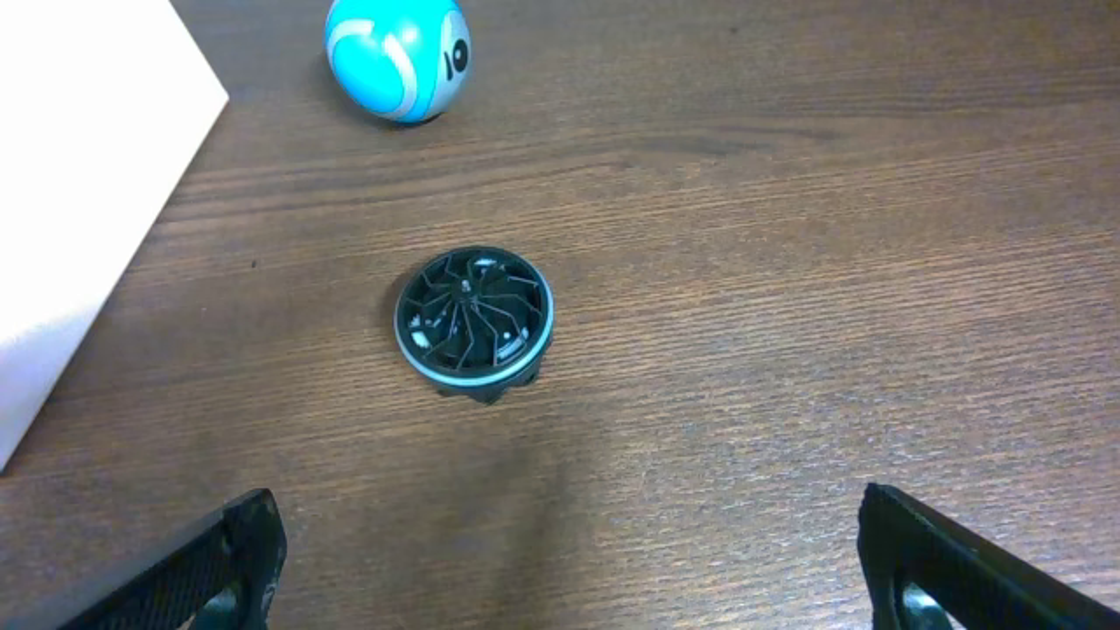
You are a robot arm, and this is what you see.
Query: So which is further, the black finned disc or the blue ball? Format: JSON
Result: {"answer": "blue ball"}
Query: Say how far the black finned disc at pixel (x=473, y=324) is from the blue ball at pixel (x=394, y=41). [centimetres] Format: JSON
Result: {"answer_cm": 12.0}
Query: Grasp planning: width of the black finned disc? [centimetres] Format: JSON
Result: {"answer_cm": 5.2}
